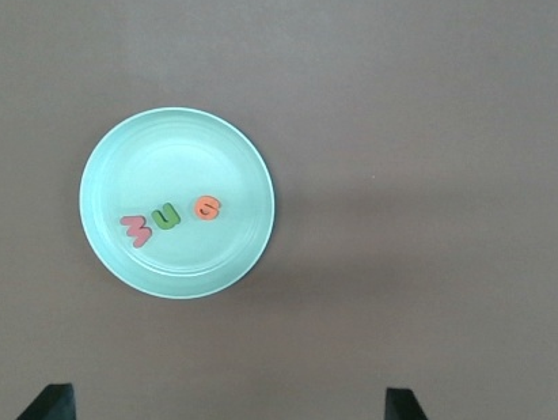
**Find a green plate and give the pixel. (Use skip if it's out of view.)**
(183, 158)

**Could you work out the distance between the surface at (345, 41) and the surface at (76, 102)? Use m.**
around 0.281 m

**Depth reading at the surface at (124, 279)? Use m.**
around 0.550 m

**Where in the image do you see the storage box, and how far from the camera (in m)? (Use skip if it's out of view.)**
skip

